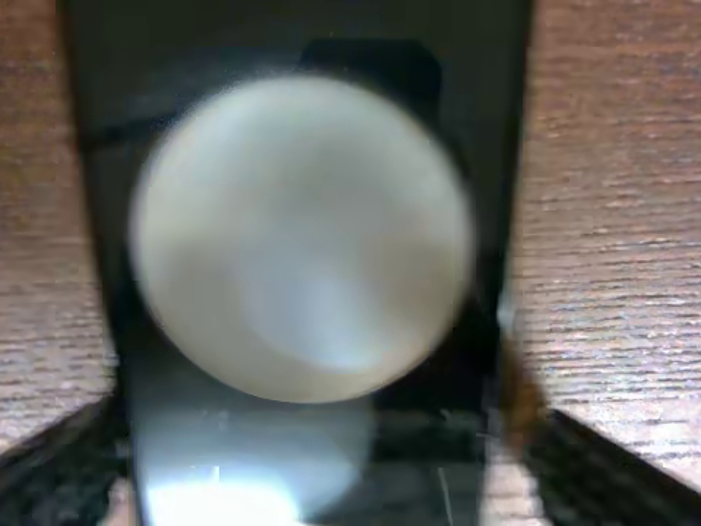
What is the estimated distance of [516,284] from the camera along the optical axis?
3.58 inches

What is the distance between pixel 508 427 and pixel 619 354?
0.026 m

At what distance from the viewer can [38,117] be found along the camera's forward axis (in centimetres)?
8.1

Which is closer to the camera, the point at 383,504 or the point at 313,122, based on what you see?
the point at 313,122

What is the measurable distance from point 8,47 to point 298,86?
50 millimetres

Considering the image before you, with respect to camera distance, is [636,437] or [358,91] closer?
[358,91]

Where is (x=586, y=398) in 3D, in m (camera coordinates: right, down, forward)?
(0.048, 0.028, 0.098)

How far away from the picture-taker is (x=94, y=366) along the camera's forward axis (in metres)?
0.094

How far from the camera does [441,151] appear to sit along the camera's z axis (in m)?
0.083

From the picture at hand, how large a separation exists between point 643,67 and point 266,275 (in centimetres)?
7.5

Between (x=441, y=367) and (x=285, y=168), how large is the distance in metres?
0.049

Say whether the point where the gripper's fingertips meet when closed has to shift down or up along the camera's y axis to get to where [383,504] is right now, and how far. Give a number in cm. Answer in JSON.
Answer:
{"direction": "down", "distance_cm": 1.8}

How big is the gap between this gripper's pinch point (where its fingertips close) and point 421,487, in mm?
24

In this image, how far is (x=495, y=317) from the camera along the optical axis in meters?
0.092

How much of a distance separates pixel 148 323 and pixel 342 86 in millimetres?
57

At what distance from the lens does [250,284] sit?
0.088m

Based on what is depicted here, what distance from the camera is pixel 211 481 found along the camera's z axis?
10.0 centimetres

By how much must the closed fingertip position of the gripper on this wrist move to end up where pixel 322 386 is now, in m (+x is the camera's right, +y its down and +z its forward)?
(-0.002, -0.009, -0.001)

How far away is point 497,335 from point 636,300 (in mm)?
28

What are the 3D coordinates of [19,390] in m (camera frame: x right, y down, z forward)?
(-0.068, 0.026, 0.095)

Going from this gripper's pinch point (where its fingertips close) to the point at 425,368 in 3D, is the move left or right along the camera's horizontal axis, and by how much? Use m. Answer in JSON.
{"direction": "right", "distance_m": 0.019}

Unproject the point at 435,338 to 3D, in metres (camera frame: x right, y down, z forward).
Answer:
(0.016, 0.015, 0.092)

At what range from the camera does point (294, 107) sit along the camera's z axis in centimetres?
8.0

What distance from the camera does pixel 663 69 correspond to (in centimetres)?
8.2
